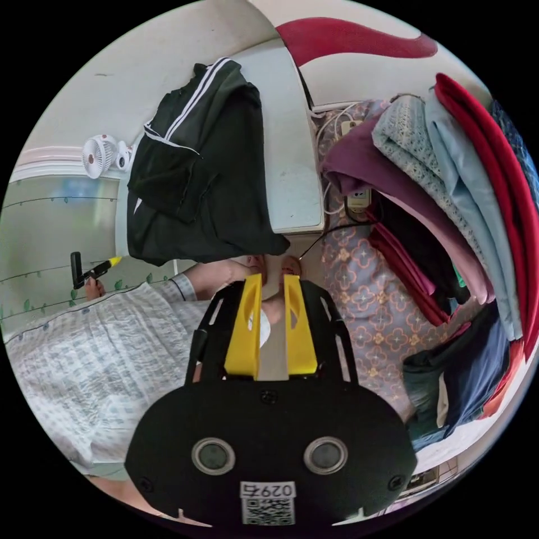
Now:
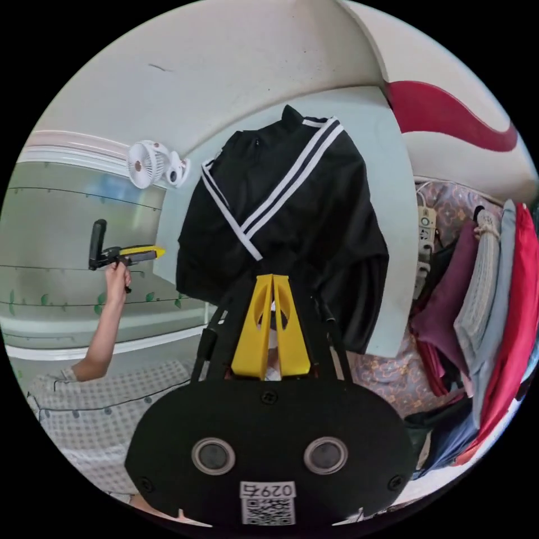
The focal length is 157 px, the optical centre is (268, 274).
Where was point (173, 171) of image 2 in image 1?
[121, 157]
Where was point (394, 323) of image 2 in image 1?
[303, 179]
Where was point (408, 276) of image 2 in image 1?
[303, 132]
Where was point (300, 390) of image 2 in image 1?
on the gripper
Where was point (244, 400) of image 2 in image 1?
on the gripper
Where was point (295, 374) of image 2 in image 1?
on the gripper
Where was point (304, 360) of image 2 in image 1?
on the gripper
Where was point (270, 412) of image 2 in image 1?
on the gripper
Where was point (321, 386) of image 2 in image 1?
on the gripper
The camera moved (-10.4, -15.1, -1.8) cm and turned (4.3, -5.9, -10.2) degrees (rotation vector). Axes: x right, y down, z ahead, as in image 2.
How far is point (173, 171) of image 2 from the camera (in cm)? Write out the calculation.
In image 1: (121, 157)
Lens distortion: too large to triangulate
Depth: about 49.1 cm
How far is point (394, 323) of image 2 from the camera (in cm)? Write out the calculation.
In image 1: (303, 179)
Lens distortion: too large to triangulate
Depth: about 17.2 cm
